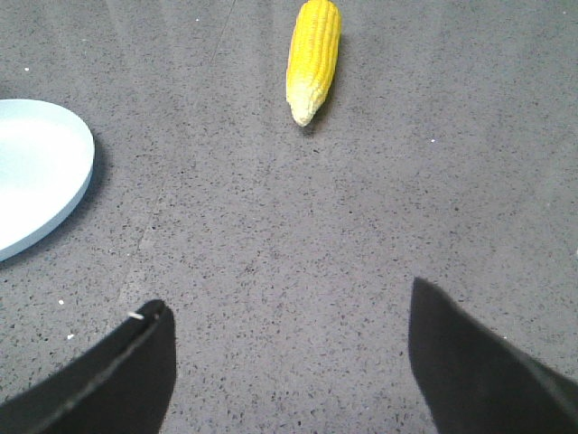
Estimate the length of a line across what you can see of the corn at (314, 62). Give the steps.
Actual size ~ 4.5 cm
Edge pixels: (288, 58), (334, 66)
Size in the image = sqrt((334 - 288)**2 + (66 - 58)**2) = 47 px
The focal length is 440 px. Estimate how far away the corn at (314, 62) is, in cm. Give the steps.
Distance = focal length * actual size / size in the image = 440 * 4.5 / 47 = 42.1 cm
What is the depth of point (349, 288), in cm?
30.4
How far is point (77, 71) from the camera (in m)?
0.470
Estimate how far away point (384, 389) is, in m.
0.261
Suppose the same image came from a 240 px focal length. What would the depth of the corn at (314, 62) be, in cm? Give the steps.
Distance = focal length * actual size / size in the image = 240 * 4.5 / 47 = 23.0 cm
